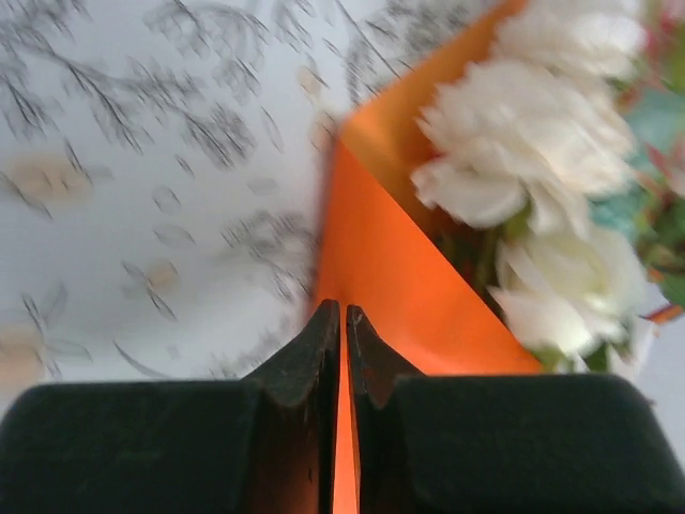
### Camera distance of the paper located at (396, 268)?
Looks like 0.160 m.

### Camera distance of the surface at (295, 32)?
Looks like 0.136 m.

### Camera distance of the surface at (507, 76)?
Looks like 0.151 m.

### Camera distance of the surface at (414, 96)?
Looks like 0.177 m.

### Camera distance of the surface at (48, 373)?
Looks like 0.108 m.

